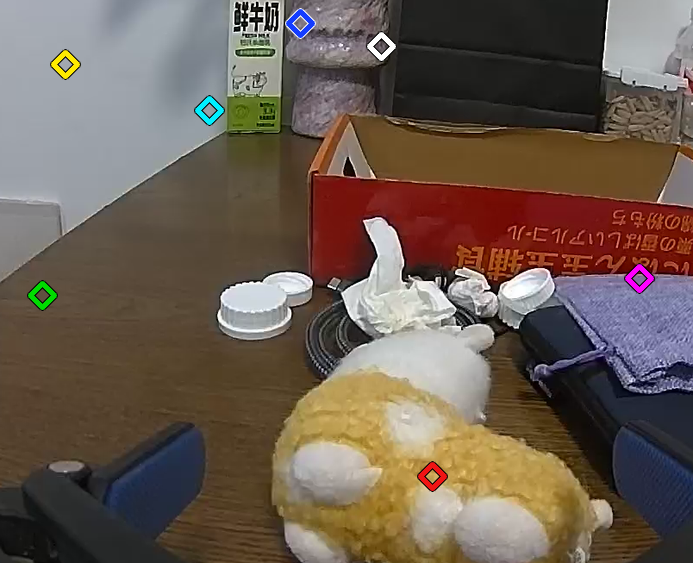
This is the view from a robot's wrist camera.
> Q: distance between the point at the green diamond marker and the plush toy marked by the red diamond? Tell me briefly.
That's roughly 30.8 cm.
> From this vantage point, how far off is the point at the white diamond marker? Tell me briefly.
That's 77.2 cm.
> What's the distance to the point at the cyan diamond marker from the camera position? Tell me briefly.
It's roughly 93.7 cm from the lens.
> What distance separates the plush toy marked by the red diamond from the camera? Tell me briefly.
17.2 cm or so.
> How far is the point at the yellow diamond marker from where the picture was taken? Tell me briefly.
Its depth is about 94.2 cm.
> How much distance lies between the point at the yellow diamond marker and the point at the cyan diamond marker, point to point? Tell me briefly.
I'd say 27.1 cm.
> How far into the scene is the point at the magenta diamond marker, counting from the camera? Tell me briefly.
The depth is 34.4 cm.
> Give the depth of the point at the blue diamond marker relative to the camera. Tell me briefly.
Approximately 75.8 cm.
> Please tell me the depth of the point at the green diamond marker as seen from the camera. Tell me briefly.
Depth: 38.3 cm.
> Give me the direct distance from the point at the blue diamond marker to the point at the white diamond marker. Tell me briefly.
About 10.6 cm.
